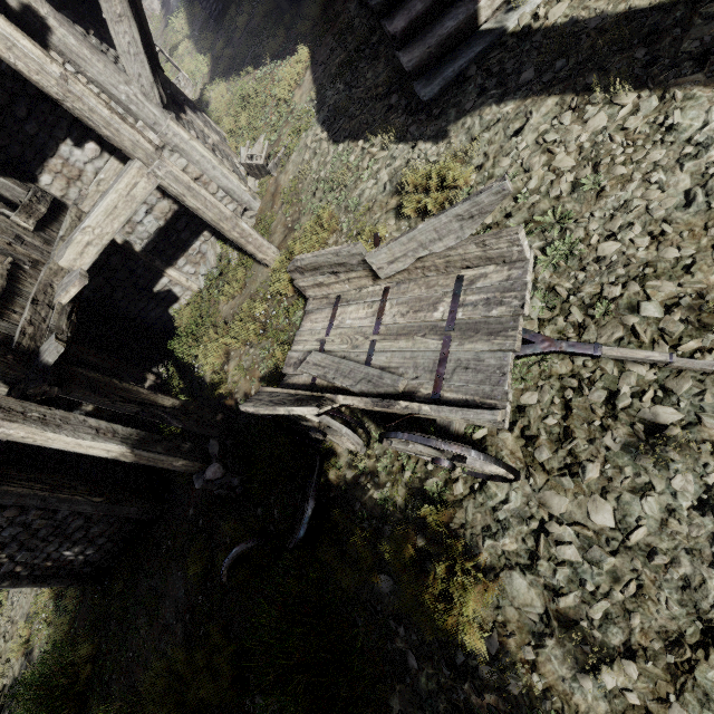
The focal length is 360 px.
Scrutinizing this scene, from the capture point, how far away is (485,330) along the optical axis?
10.1 ft

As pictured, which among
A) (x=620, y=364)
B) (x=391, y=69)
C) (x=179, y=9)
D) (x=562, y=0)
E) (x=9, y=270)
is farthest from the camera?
(x=179, y=9)

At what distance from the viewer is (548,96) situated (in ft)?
14.5

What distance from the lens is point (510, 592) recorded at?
123 inches

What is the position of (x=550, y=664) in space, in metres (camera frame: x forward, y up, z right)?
(2.81, -2.42, 1.52)

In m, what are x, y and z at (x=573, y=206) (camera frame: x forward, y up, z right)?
(3.83, 1.61, 2.33)

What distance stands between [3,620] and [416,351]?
1490 centimetres

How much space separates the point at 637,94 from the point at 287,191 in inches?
239

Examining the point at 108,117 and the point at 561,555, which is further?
the point at 108,117

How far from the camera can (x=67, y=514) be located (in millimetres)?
6191

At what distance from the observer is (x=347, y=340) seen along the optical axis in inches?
167

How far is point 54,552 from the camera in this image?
6738 millimetres

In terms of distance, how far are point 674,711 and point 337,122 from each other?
30.2 feet

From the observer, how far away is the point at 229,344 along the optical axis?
750 centimetres

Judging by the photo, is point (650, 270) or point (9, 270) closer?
point (650, 270)

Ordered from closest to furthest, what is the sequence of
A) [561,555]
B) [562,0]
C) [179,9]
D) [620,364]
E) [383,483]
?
[561,555] < [620,364] < [383,483] < [562,0] < [179,9]

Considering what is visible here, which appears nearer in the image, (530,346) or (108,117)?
(530,346)

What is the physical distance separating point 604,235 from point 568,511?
105 inches

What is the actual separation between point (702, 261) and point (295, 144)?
7.95 meters

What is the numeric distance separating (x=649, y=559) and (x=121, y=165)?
32.2 feet

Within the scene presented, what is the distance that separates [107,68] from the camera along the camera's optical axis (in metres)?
6.24

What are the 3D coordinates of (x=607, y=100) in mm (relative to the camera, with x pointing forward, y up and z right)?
(3951, 2834, 2772)

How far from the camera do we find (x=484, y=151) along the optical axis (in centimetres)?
479
